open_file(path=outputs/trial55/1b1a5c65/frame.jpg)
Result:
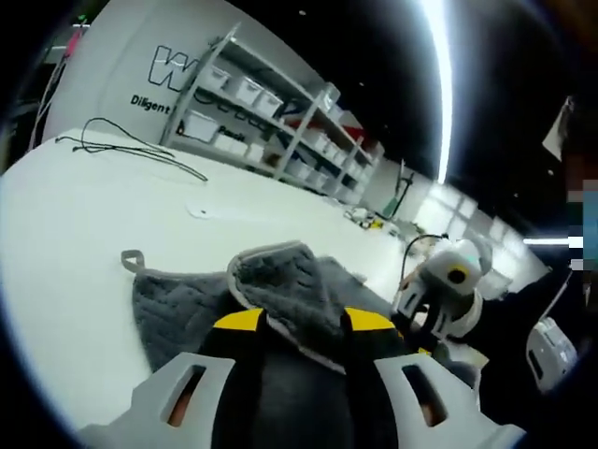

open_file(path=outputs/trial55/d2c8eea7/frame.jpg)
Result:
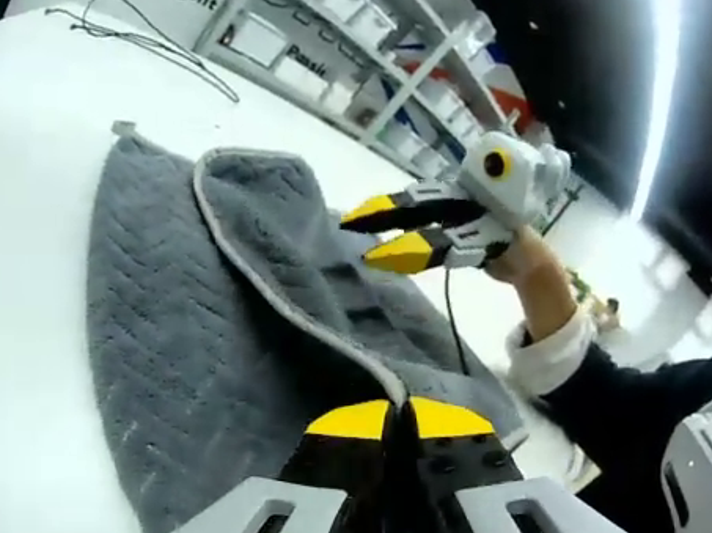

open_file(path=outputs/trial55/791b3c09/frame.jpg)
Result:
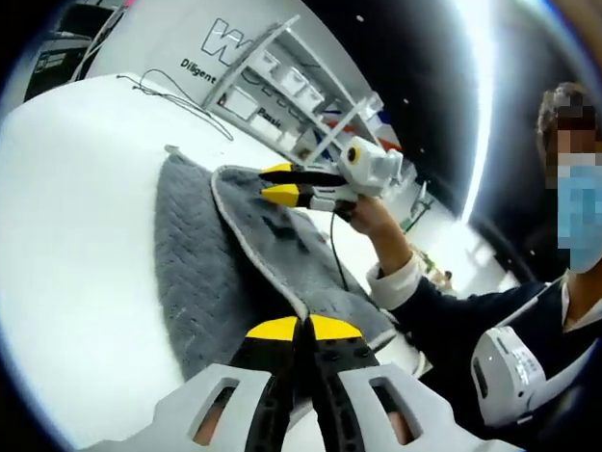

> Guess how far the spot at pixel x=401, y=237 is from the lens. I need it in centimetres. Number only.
32.1
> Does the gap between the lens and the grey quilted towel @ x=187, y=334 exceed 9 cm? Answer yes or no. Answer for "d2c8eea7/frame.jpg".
yes
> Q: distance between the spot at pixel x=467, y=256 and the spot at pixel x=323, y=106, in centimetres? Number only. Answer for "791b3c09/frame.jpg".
537.8
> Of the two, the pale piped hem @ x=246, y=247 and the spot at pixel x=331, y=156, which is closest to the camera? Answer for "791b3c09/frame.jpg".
pale piped hem @ x=246, y=247
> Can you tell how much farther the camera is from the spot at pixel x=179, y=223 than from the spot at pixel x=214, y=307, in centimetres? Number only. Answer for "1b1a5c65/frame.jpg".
10.1
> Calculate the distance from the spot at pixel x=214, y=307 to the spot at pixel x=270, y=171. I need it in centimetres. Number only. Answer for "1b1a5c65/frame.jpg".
254.5
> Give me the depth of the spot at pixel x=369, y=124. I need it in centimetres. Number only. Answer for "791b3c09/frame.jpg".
281.1
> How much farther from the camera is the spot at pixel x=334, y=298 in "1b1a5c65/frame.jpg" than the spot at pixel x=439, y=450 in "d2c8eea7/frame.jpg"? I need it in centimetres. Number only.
18.2
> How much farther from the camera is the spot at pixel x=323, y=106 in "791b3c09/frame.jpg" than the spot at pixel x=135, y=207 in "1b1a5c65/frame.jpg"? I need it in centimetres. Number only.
263.3
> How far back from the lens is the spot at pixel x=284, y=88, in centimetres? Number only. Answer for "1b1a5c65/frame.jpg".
224.4
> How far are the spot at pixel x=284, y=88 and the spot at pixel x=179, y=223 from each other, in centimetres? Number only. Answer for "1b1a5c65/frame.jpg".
272.4
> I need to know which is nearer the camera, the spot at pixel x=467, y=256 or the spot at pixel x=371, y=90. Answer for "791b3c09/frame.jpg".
spot at pixel x=371, y=90
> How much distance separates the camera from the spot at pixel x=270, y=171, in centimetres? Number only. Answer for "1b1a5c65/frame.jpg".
255.0
